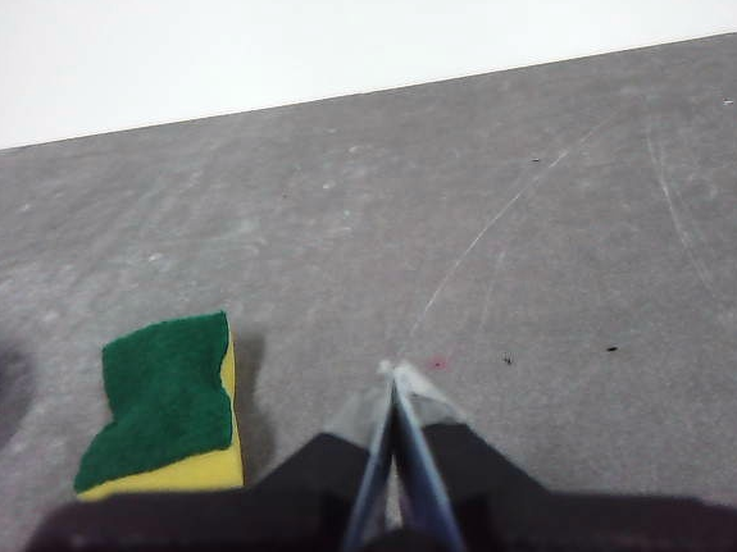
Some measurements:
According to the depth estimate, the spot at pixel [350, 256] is 16.3 inches from the camera.
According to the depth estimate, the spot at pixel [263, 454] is 11.1 inches from the camera.
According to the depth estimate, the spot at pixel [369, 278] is 15.3 inches from the camera.
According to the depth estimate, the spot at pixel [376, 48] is 27.8 inches from the camera.
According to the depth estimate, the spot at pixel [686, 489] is 8.8 inches from the camera.
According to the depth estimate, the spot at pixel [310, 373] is 12.7 inches from the camera.
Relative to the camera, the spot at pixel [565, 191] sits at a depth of 17.0 inches.
